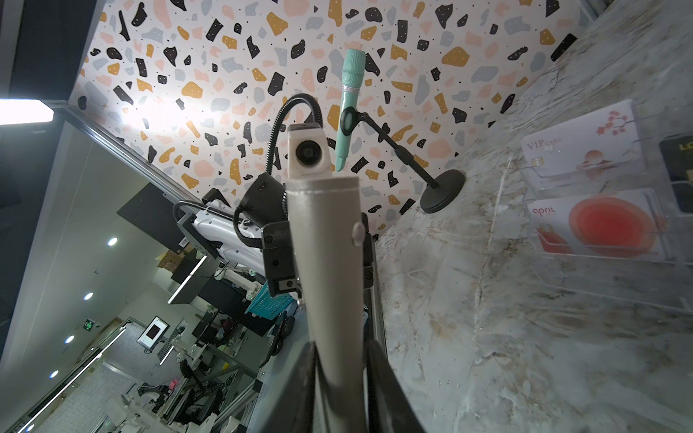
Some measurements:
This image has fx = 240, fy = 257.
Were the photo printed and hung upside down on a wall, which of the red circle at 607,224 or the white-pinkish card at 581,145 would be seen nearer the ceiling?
The red circle.

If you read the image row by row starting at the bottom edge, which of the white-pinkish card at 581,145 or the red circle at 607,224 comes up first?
The red circle.

